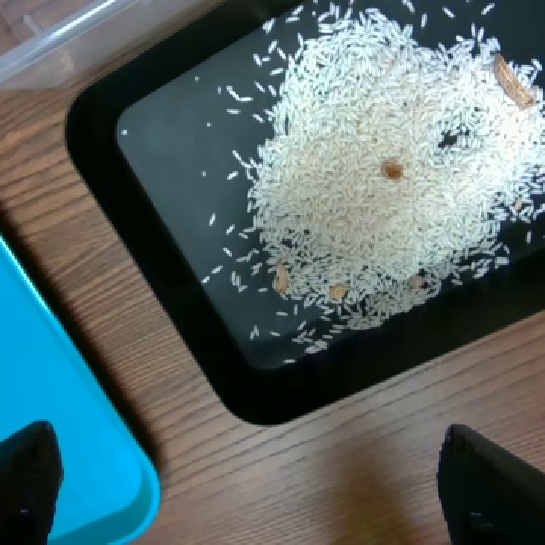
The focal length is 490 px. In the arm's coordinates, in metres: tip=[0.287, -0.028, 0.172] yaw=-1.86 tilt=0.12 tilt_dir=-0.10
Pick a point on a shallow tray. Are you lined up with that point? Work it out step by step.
Shallow tray: pixel (158, 100)
Where the gripper would land: (257, 234)
Error right in the picture ≈ -0.051 m
Error up in the picture ≈ 0.068 m
Picture right, in the arm's axes = (cos(yaw), sin(yaw)) = (cos(-1.86), sin(-1.86)) = (-0.285, -0.958)
Picture up, in the arm's axes = (-sin(yaw), cos(yaw)) = (0.958, -0.285)
Move = error right * picture right + error up * picture up = -0.051 * (-0.285, -0.958) + 0.068 * (0.958, -0.285) = (0.080, 0.029) m
New position = tip + move = (0.287, -0.028) + (0.080, 0.029) = (0.367, 0.001) m
Distance to move = sqrt(0.080^2 + 0.029^2) = 0.085 m
Lined up (within 0.02 m)? 0.085 >= 0.02, so no
